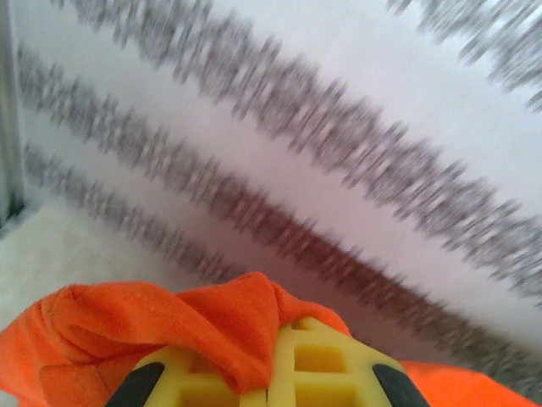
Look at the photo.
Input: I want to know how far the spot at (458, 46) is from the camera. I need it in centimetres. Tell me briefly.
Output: The spot at (458, 46) is at a depth of 22.0 cm.
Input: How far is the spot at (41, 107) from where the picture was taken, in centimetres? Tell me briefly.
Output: The camera sees the spot at (41, 107) at a depth of 36.6 cm.
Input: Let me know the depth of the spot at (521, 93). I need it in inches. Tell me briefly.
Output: From the viewpoint of this photo, the spot at (521, 93) is 8.9 in away.
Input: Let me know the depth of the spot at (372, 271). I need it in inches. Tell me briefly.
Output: The spot at (372, 271) appears at a camera distance of 14.8 in.
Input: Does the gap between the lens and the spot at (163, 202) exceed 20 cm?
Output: Yes.
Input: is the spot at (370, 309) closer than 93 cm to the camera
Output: Yes.
